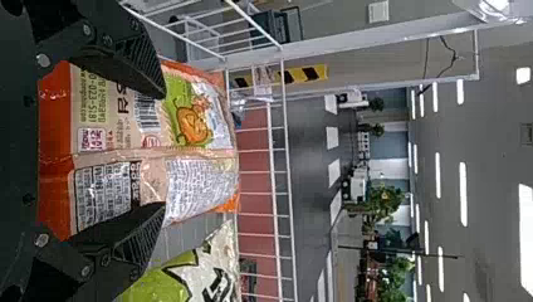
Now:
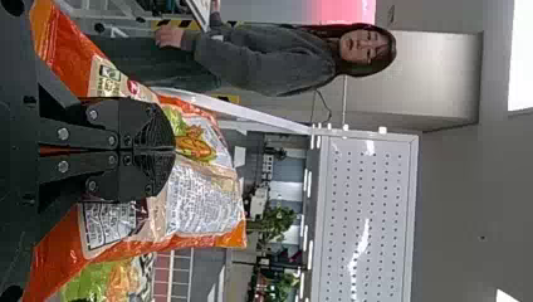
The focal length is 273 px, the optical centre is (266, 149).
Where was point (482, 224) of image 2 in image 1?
out of view
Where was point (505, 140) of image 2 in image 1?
out of view
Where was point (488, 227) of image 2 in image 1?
out of view
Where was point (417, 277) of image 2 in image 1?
out of view
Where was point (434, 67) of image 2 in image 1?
out of view
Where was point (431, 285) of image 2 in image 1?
out of view
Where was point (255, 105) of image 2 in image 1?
[346, 69]
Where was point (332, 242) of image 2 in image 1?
out of view
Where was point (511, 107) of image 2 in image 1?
out of view
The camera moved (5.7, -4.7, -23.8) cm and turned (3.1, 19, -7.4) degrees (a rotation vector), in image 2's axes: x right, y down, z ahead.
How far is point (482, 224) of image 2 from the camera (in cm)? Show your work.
Same point in image 1: out of view, so can't triangulate
Depth ≈ 200.6 cm
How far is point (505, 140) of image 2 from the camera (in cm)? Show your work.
Same point in image 1: out of view, so can't triangulate
Depth ≈ 184.3 cm
